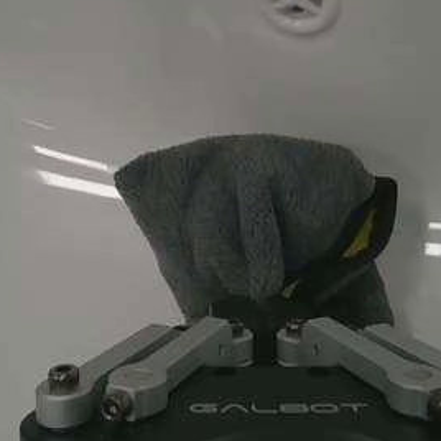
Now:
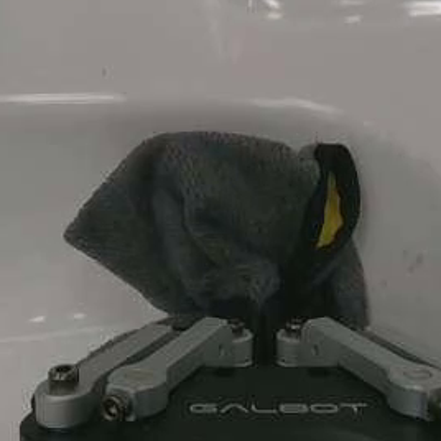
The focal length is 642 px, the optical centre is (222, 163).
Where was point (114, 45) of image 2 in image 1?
out of view
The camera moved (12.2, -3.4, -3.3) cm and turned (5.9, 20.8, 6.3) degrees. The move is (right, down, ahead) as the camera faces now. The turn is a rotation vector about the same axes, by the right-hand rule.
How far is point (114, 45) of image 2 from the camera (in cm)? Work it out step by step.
In image 1: out of view, so can't triangulate
Depth by eye ~ 25.4 cm
